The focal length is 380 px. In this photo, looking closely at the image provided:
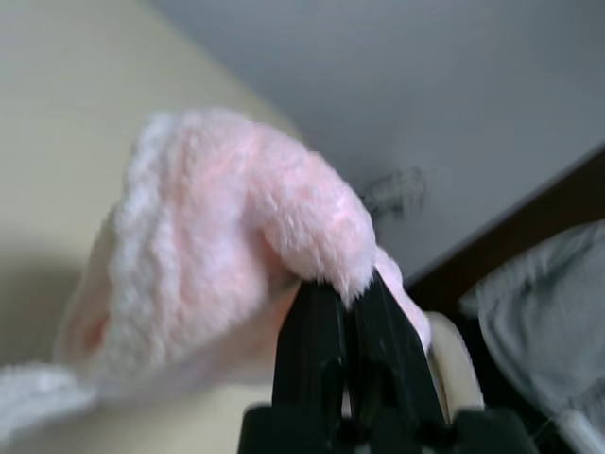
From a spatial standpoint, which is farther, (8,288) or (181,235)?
(8,288)

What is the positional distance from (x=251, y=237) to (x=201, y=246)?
1.4 cm

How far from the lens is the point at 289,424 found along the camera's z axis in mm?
61

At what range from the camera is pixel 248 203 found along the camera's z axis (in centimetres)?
9.8

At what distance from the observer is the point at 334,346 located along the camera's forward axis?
75mm

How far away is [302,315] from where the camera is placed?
0.278 ft

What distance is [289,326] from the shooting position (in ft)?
0.275

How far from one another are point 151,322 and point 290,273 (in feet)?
0.121

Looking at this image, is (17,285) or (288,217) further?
(17,285)

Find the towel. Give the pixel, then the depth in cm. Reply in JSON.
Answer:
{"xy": [227, 228], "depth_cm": 9.7}

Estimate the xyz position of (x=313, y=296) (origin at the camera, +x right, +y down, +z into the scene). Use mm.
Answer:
(3, 16, 89)

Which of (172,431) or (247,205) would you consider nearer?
(247,205)

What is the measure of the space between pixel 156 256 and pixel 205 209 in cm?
1.7

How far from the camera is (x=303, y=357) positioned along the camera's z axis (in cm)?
7.4

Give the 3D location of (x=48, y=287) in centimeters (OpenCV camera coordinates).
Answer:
(-15.1, 3.3, 22.0)

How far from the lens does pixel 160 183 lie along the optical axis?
0.324ft

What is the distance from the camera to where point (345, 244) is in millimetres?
94

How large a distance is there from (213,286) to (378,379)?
0.147ft
